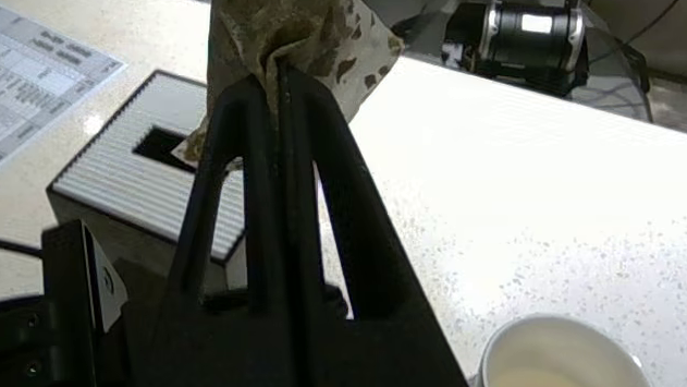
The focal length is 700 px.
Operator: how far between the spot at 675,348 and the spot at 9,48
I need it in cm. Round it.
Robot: Looks like 71 cm.
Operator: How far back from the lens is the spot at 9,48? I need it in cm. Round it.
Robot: Roughly 76 cm from the viewpoint.
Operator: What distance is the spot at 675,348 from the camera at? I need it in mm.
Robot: Around 553 mm.
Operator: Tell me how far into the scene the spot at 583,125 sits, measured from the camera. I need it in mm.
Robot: 688 mm.
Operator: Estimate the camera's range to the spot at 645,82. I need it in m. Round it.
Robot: Depth: 1.71 m.
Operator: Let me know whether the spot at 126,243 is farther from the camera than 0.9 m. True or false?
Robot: false
